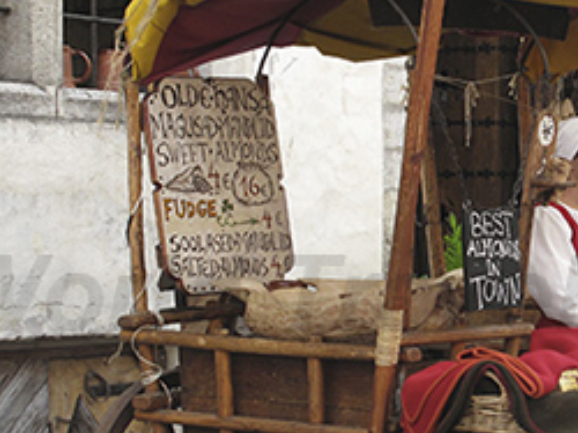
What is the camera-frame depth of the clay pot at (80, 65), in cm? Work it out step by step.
Edges: (76, 48), (76, 87)
Physical size across the view ≈ 17.7 cm
Size in the image = 87 - 48 = 39 px
Focal length ≈ 1570 px
Distance from the camera = focal length * physical size / size in the image = 1570 * 17.7 / 39 = 712.5 cm
